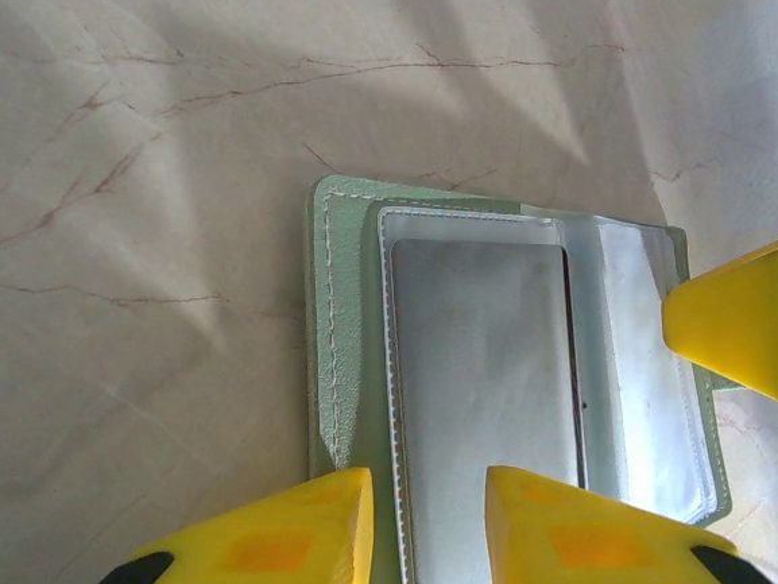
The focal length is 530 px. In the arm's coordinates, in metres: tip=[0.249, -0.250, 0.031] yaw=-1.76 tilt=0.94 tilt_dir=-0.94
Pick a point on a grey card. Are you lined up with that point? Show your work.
Grey card: at (486, 402)
Going straight down, the gripper lands at: (404, 491)
Offset right in the picture ≈ 0.021 m
Offset up in the picture ≈ 0.016 m
Picture right, in the arm's axes = (cos(yaw), sin(yaw)) = (cos(-1.76), sin(-1.76)) = (-0.188, -0.982)
Picture up, in the arm's axes = (-sin(yaw), cos(yaw)) = (0.982, -0.188)
Move = offset right × picture right + offset up × picture up = 0.021 × (-0.188, -0.982) + 0.016 × (0.982, -0.188) = (0.012, -0.024) m
New position = tip + move = (0.249, -0.250) + (0.012, -0.024) = (0.261, -0.274) m
Distance to move = √(0.012² + (-0.024)²) = 0.027 m
Lined up (within 0.02 m)? 0.027 ≥ 0.02, so no
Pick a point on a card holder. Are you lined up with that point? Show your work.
Card holder: at (335, 376)
Going straight down, the gripper lands at: (404, 491)
Offset right in the picture ≈ -0.014 m
Offset up in the picture ≈ 0.021 m
Picture right, in the arm's axes = (cos(yaw), sin(yaw)) = (cos(-1.76), sin(-1.76)) = (-0.188, -0.982)
Picture up, in the arm's axes = (-sin(yaw), cos(yaw)) = (0.982, -0.188)
Move = offset right × picture right + offset up × picture up = -0.014 × (-0.188, -0.982) + 0.021 × (0.982, -0.188) = (0.023, 0.010) m
New position = tip + move = (0.249, -0.250) + (0.023, 0.010) = (0.272, -0.240) m
Distance to move = √(0.023² + 0.010²) = 0.025 m
Lined up (within 0.02 m)? 0.025 ≥ 0.02, so no
